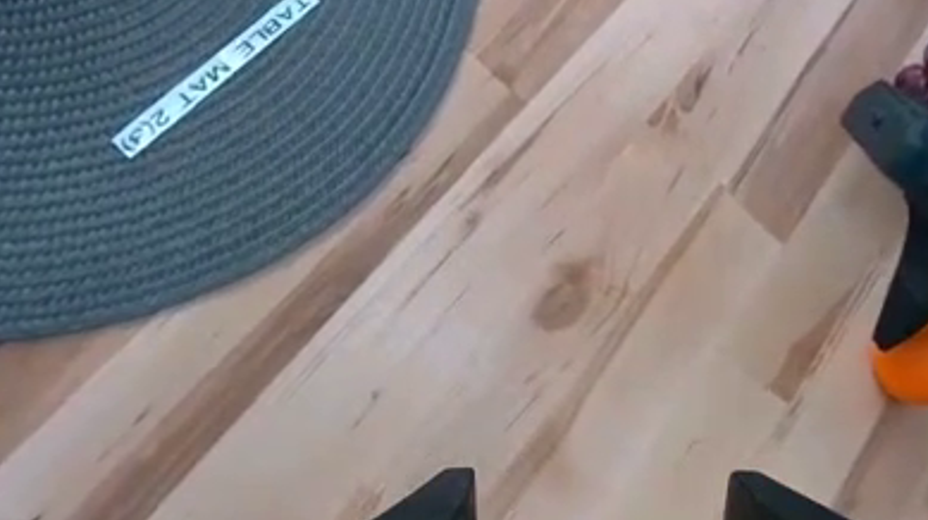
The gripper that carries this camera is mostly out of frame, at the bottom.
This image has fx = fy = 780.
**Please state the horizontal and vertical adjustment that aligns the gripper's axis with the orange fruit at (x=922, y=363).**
Shift 16.1 centimeters to the right and 6.0 centimeters down.

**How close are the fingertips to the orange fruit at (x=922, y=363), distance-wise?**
29.0 centimeters, roughly.

